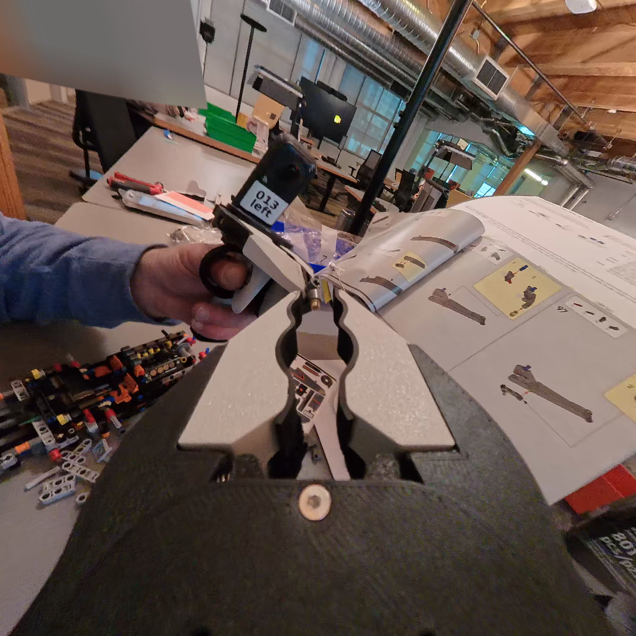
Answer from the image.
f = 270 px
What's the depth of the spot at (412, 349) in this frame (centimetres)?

9.3 cm

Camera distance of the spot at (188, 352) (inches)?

16.3 in

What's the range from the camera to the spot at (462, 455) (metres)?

0.061 m

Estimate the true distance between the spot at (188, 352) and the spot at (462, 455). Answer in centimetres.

42.5 cm

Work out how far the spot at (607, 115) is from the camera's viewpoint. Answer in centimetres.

481.4 cm

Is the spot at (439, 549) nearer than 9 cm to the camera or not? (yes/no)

yes

